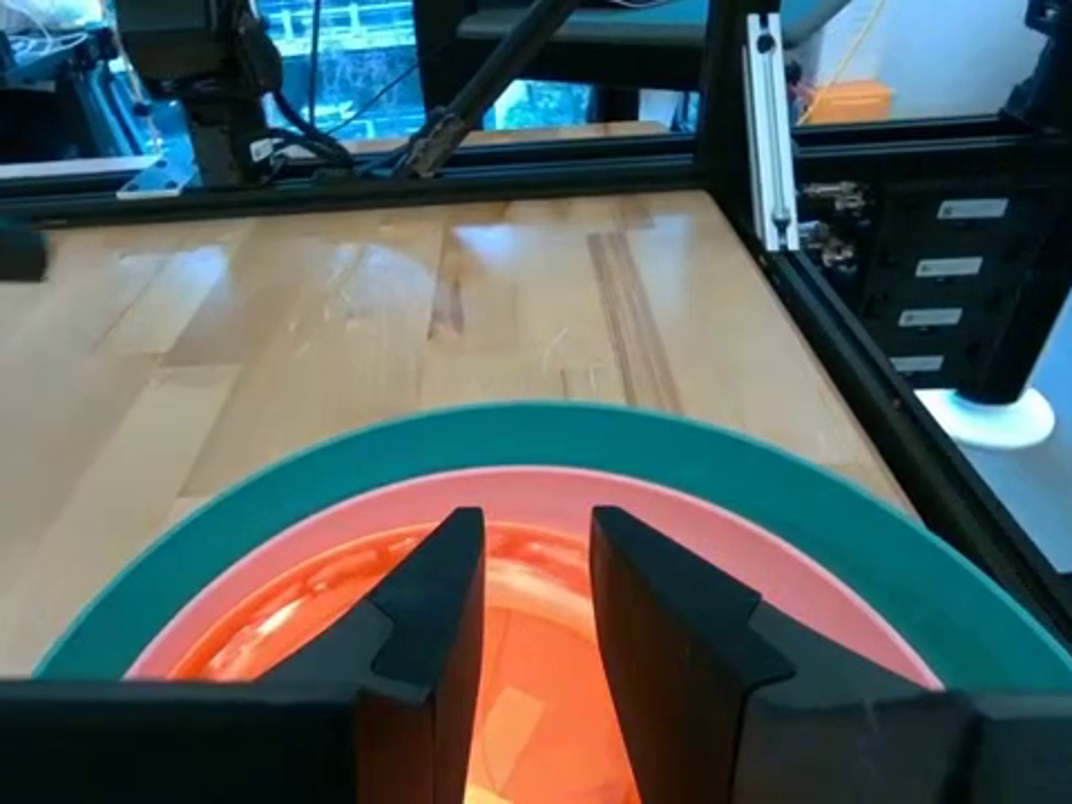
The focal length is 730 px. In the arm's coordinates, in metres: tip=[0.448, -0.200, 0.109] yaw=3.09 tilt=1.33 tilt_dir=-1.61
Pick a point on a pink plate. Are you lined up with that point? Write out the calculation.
Pink plate: at (796, 586)
Where the gripper would land if lowered vertically: below the image
Offset right in the image ≈ 0.074 m
Offset up in the image ≈ 0.052 m
Image right, in the arm's axes = (cos(yaw), sin(yaw)) = (cos(3.09), sin(3.09)) = (-0.999, 0.052)
Image up, in the arm's axes = (-sin(yaw), cos(yaw)) = (-0.052, -0.999)
Move = offset right × image right + offset up × image up = 0.074 × (-0.999, 0.052) + 0.052 × (-0.052, -0.999) = (-0.077, -0.048) m
New position = tip + move = (0.448, -0.200) + (-0.077, -0.048) = (0.371, -0.248) m
Distance to move = √((-0.077)² + (-0.048)²) = 0.091 m
Lined up (within 0.02 m)? 0.091 ≥ 0.02, so no
